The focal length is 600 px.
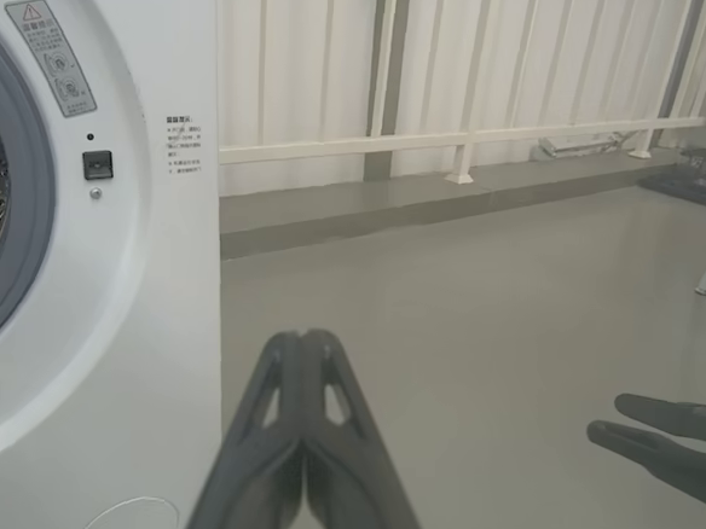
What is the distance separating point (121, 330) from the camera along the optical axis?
48.9 centimetres

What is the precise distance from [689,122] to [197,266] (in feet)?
7.347

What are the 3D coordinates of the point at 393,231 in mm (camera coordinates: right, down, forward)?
(99, -85, 1574)

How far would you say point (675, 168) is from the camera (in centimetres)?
211.5

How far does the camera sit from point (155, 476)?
57.4 cm

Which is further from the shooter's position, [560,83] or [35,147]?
[560,83]

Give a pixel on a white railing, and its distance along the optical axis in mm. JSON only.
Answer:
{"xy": [466, 0], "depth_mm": 1486}

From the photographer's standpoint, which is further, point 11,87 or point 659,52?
point 659,52

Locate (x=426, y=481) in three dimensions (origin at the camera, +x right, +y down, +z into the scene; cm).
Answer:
(9.2, 28.0, 80.5)

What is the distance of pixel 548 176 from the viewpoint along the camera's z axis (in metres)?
1.861

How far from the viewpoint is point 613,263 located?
4.899ft

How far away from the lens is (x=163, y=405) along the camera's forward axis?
544 millimetres

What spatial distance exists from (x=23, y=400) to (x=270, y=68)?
1.071 metres

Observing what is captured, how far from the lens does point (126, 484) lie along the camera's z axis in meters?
0.555

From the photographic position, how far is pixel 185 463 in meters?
0.588

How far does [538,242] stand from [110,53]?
132.9 cm

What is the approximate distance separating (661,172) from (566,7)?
0.757 meters

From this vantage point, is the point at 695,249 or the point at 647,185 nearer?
the point at 695,249
